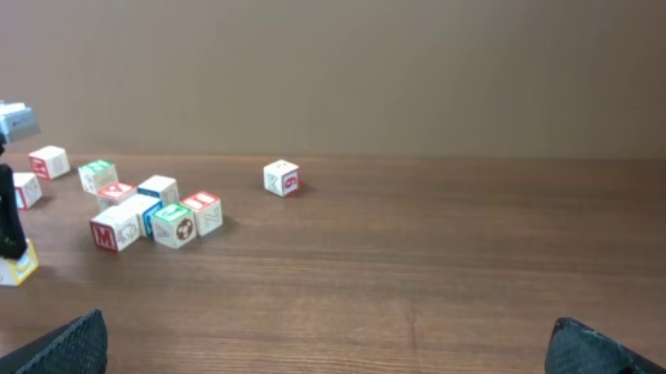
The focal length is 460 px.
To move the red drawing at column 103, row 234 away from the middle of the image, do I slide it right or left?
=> Left.
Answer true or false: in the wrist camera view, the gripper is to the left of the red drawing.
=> False.
